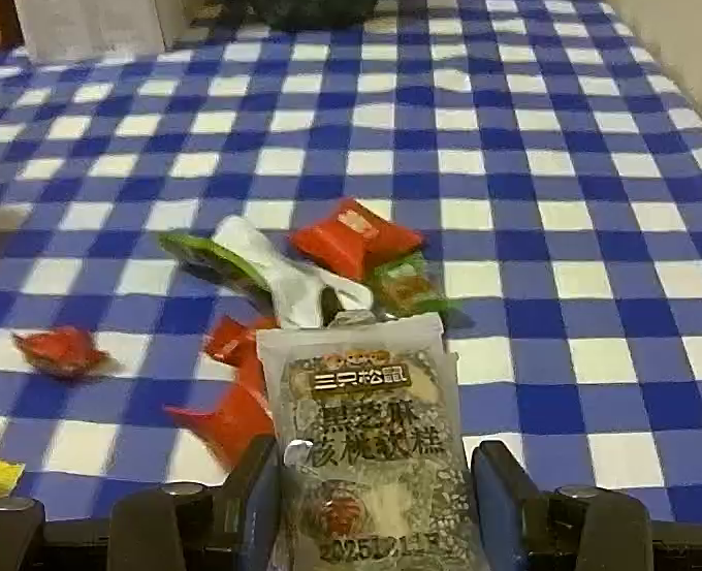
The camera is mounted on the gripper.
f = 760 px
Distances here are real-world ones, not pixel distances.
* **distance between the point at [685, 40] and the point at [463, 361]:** 362 mm.
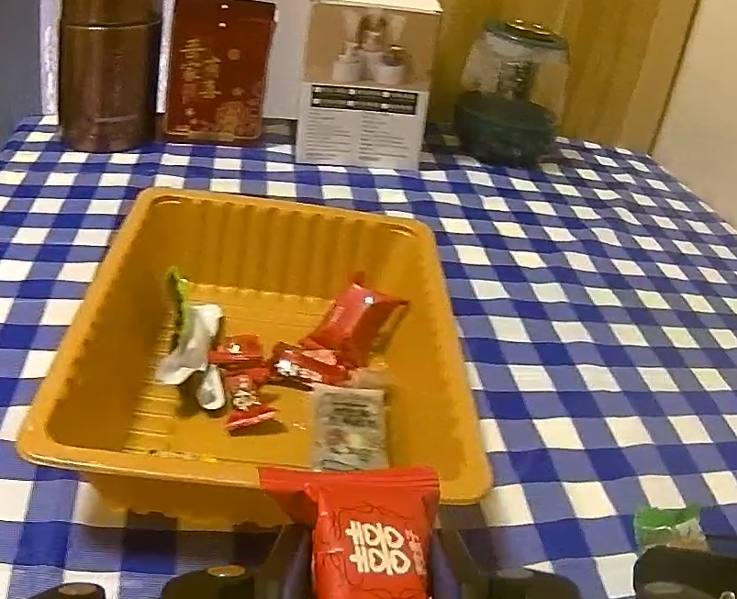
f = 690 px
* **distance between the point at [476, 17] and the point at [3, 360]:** 670 mm.
